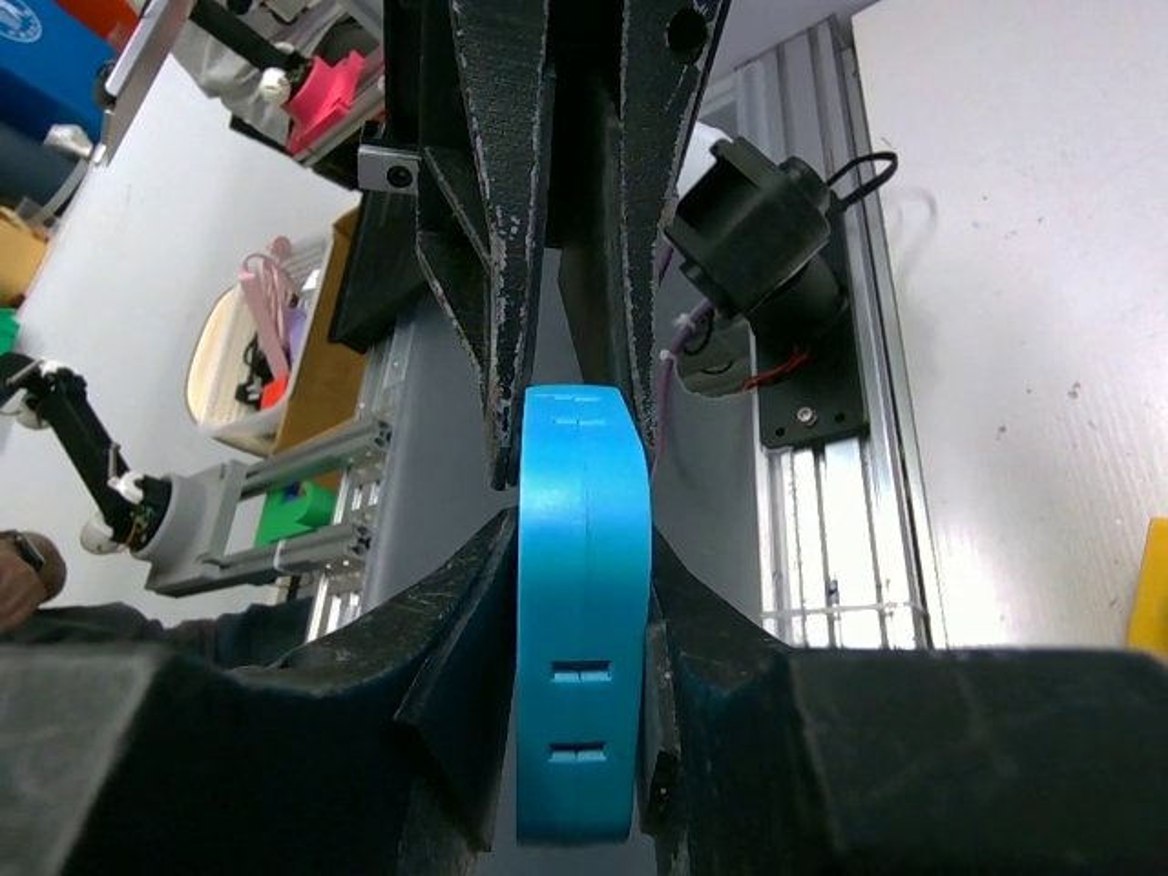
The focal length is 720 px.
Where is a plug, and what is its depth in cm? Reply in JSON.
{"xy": [581, 550], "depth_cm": 9.4}
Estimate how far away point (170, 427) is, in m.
1.396
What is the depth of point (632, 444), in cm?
10.6
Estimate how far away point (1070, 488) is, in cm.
36.8
